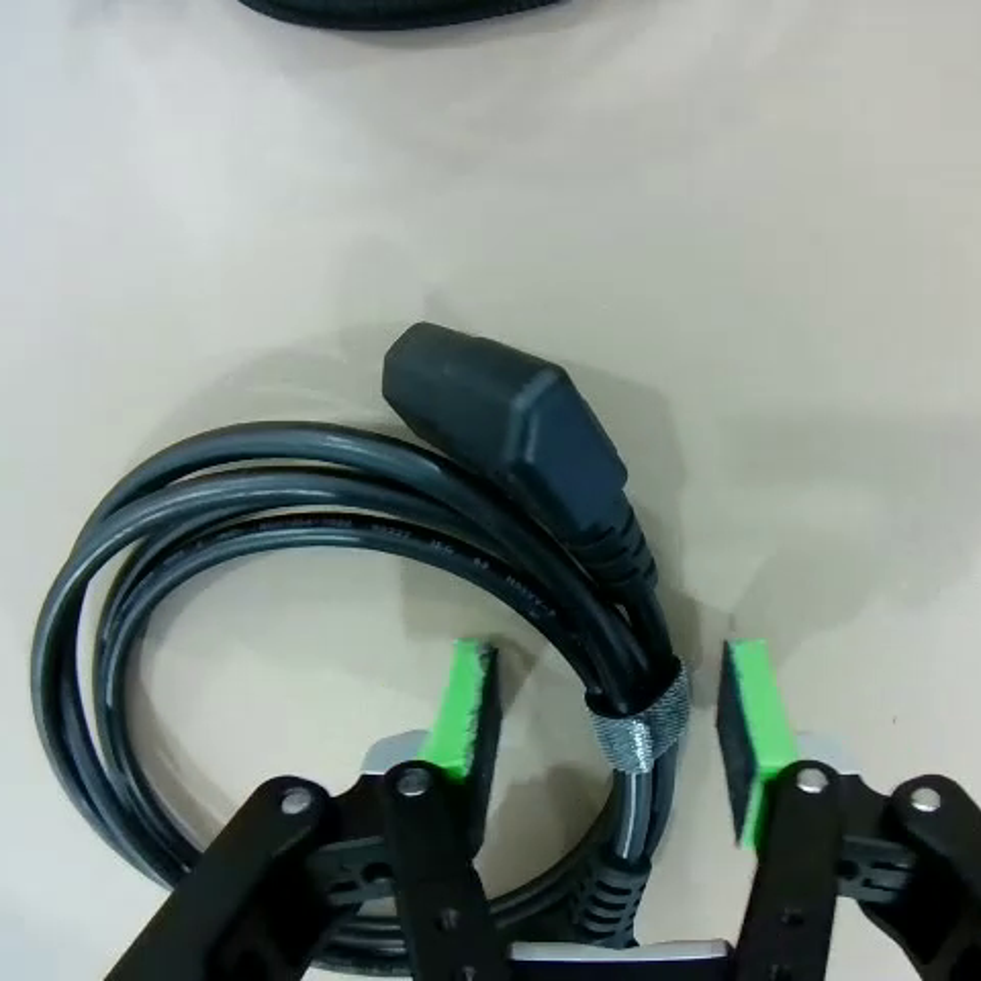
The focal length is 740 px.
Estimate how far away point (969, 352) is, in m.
0.139
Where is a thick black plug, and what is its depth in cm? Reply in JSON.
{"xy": [495, 407], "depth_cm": 10.2}
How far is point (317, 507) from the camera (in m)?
0.135
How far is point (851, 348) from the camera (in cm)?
13.8
